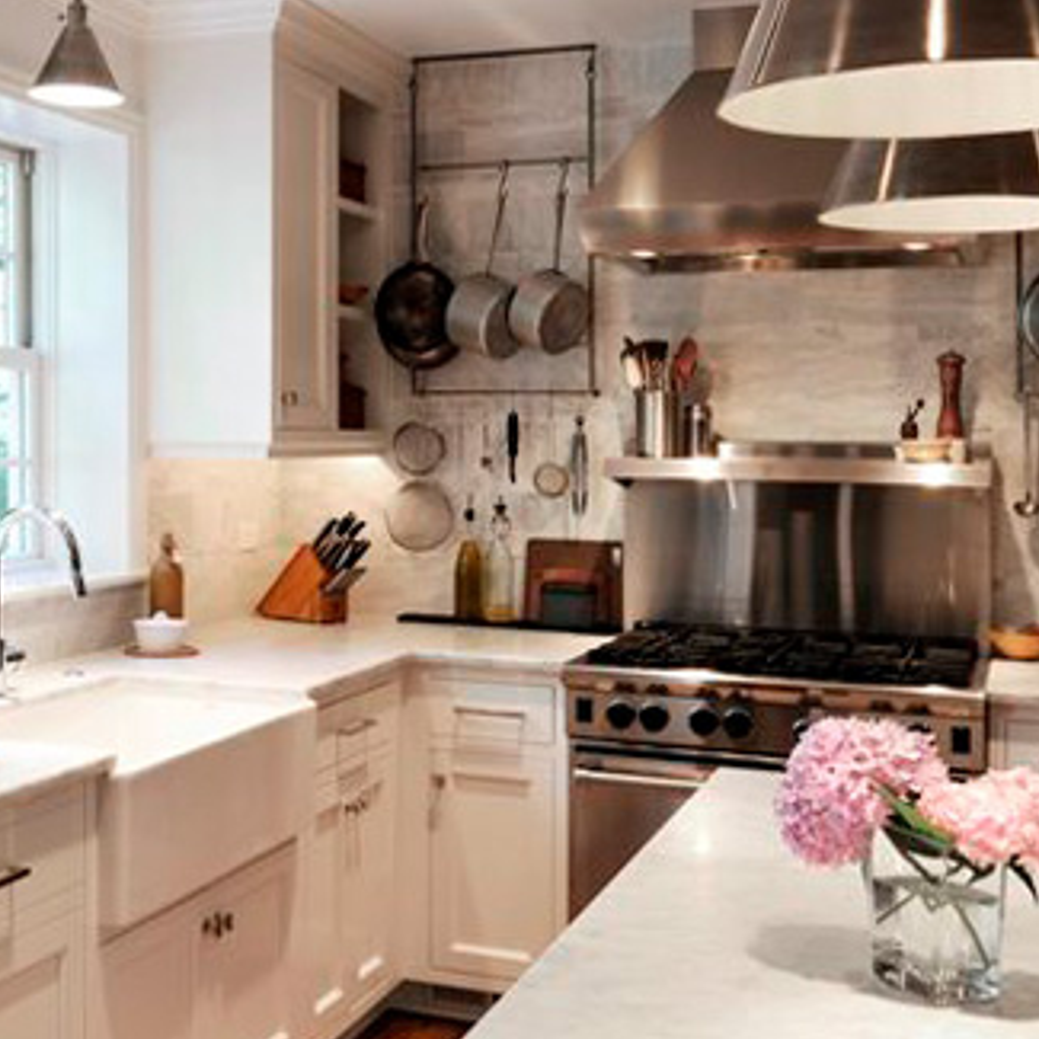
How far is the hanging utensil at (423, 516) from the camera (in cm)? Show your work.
Endpoints: (418, 479), (418, 554)
Real size ≈ 21.8 cm
Size in the image = 554 − 479 = 75 px
Focal length ≈ 1810 px
Depth = focal length × real size / size in the image = 1810 × 21.8 / 75 = 526.1 cm
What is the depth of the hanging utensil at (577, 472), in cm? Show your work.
Endpoints: (578, 415), (577, 517)
Real size ≈ 28.2 cm
Size in the image = √((578 − 577)² + (517 − 415)²) = 102 px
Depth = focal length × real size / size in the image = 1810 × 28.2 / 102 = 500.4 cm
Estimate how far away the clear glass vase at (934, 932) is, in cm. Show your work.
Endpoints: (934, 858), (935, 1004)
Real size ≈ 14.8 cm
Size in the image = √((935 − 934)² + (1004 − 858)²) = 146 px
Depth = focal length × real size / size in the image = 1810 × 14.8 / 146 = 183.5 cm
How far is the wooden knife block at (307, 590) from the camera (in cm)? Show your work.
Endpoints: (254, 606), (348, 606)
Real size ≈ 26.6 cm
Size in the image = 348 − 254 = 94 px
Depth = focal length × real size / size in the image = 1810 × 26.6 / 94 = 512.2 cm
